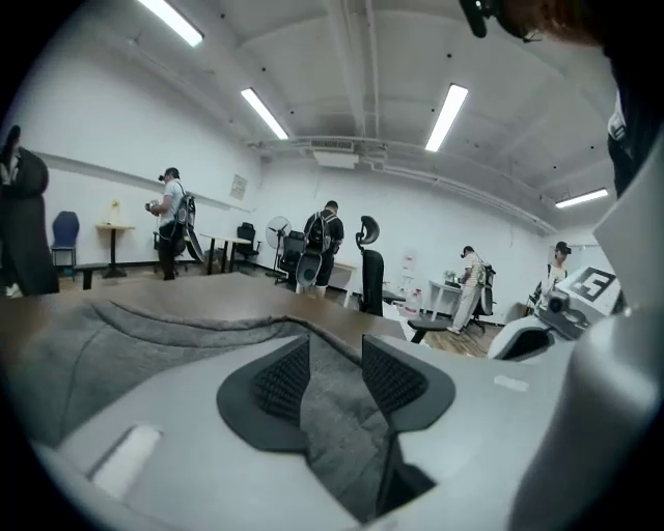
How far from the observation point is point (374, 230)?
0.848 metres

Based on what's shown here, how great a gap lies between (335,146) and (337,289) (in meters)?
2.862

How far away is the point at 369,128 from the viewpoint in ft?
7.683

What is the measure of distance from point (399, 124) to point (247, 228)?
395.6 cm

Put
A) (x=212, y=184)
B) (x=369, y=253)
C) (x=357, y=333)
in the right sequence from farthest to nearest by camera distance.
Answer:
1. (x=212, y=184)
2. (x=369, y=253)
3. (x=357, y=333)

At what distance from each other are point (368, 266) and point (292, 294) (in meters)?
0.523

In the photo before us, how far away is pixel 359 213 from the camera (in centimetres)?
324.6

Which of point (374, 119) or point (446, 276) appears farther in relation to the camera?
point (446, 276)

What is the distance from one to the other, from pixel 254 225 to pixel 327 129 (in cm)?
283.7

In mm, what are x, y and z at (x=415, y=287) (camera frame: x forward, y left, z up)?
(2945, -1649, -552)

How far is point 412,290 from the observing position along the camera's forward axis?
2957 millimetres

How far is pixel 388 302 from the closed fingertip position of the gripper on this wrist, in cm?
129.2

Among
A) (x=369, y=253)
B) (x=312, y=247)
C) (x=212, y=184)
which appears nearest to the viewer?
(x=369, y=253)

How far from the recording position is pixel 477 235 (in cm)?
267.6

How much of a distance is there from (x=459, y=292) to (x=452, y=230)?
1314mm

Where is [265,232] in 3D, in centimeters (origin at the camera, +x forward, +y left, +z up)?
(373.2, 173.1, 70.1)

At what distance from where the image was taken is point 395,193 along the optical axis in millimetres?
3064

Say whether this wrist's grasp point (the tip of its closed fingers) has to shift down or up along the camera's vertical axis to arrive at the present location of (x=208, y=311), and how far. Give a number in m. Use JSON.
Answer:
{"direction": "down", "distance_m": 0.078}

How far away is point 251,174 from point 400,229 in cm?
377.0

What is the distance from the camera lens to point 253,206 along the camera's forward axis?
12.374 feet

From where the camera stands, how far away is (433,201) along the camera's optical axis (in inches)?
113.83

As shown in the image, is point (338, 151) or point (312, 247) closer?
point (312, 247)

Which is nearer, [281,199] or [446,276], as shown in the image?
[446,276]

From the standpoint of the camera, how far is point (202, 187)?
2.320 metres

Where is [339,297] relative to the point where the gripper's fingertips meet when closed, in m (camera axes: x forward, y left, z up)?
(2.920, -0.107, -0.665)

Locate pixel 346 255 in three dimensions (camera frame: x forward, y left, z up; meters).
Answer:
(3.301, -0.255, 0.106)

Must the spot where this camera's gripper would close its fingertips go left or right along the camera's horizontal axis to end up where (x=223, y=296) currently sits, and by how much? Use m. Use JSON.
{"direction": "left", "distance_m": 0.361}
